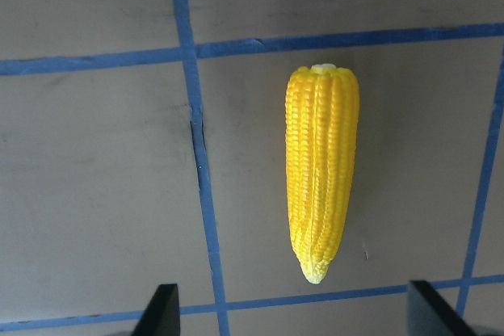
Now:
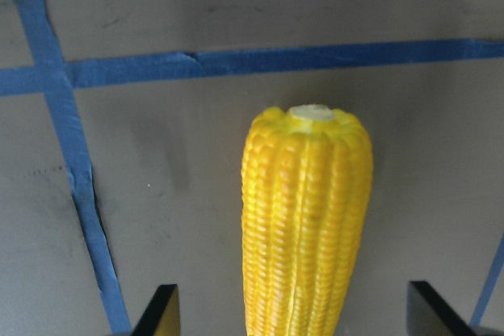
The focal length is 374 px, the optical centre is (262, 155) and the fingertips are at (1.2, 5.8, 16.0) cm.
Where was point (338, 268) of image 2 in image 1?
[341, 158]
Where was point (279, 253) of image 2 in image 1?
[306, 145]
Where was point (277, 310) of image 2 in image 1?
[305, 187]
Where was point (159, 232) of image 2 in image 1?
[236, 150]
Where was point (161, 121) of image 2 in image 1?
[241, 78]
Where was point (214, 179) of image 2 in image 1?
[270, 116]
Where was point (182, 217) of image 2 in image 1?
[250, 141]
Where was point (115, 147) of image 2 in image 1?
[215, 93]
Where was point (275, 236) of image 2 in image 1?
[303, 135]
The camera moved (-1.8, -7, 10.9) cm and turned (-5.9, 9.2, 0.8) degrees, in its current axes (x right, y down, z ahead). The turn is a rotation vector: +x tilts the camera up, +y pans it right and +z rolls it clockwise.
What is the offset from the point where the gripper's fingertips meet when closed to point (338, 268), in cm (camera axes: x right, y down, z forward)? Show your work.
Same point in image 1: (341, 158)
Lens distortion: small
Without the rotation = (341, 158) rotated by (5.9, -9.2, -0.8) degrees = (280, 119)
Parallax in y = 119 − 268 = -149 px
Pixels from centre = 119 − 155 = -36 px
Depth = (focal length × move down − pixels from centre × move ahead) ÷ parallax = (374 × (-7) − (-36) × 10.9) ÷ (-149) = (-2618 − (-392.4)) ÷ (-149) = -2225.6 ÷ (-149) = 14.9 cm
Right of the camera = (x − centre x) × depth ÷ focal length = (338 − 262) × 14.9 ÷ 374 = 3.0 cm
Down from the camera = (y − centre y) × depth ÷ focal length = (268 − 155) × 14.9 ÷ 374 = 4.5 cm
Offset = (right, down, depth) − fingertips = (3.0, 4.5, 14.9) − (1.2, 5.8, 16.0) = (1.8, -1.3, -1.1) cm
Would closing now pinch that exact spot? maybe
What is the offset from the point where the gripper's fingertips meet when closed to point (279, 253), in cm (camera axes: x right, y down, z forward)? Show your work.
Same point in image 1: (306, 145)
Lens distortion: small
Without the rotation = (306, 145) rotated by (5.9, -9.2, -0.8) degrees = (245, 106)
Parallax in y = 106 − 253 = -147 px
Pixels from centre = 106 − 155 = -49 px
Depth = (focal length × move down − pixels from centre × move ahead) ÷ parallax = (374 × (-7) − (-49) × 10.9) ÷ (-147) = (-2618 − (-534.1)) ÷ (-147) = -2083.9 ÷ (-147) = 14.2 cm
Right of the camera = (x − centre x) × depth ÷ focal length = (279 − 262) × 14.2 ÷ 374 = 0.6 cm
Down from the camera = (y − centre y) × depth ÷ focal length = (253 − 155) × 14.2 ÷ 374 = 3.7 cm
Offset = (right, down, depth) − fingertips = (0.6, 3.7, 14.2) − (1.2, 5.8, 16.0) = (-0.6, -2.1, -1.8) cm
Would closing now pinch that exact spot? no
